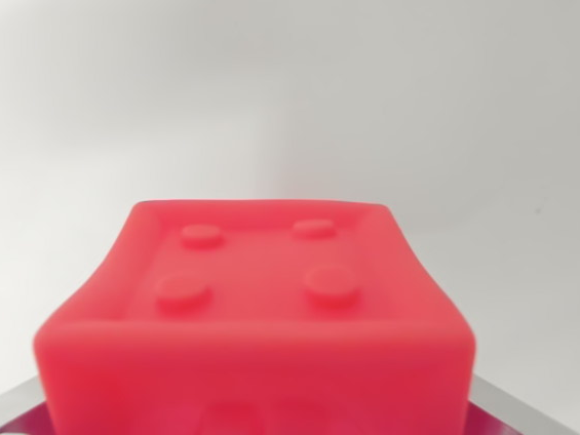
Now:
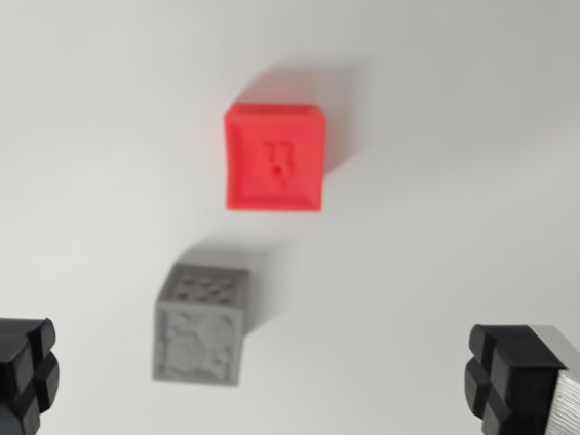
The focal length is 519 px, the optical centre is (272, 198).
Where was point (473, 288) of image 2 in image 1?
out of view
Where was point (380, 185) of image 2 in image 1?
[472, 306]
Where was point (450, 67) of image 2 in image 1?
out of view
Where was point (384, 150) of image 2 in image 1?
[483, 241]
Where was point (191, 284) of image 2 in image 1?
out of view
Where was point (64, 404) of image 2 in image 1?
out of view
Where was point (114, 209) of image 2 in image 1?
out of view
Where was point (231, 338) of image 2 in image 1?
out of view
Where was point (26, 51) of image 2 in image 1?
out of view
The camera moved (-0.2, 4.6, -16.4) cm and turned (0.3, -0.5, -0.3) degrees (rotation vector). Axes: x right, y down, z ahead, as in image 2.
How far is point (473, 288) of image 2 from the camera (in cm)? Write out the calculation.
Same point in image 1: out of view, so can't triangulate
Depth ~ 35.9 cm
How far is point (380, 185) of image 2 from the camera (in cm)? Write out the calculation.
Same point in image 1: (472, 306)
Lens distortion: small
With the camera's turn undone = (472, 306) rotated by (-0.3, 0.5, 0.3) degrees = (477, 310)
Shift in y = 310 - 185 = 125 px
Pixels from centre = 310 - 198 = 112 px
Depth = (focal length * move down - pixels from centre * move ahead) / shift = (519 * 4.6 - 112 * (-16.4)) / 125 = (2387.4 - (-1836.8)) / 125 = 4224.2 / 125 = 33.8 cm
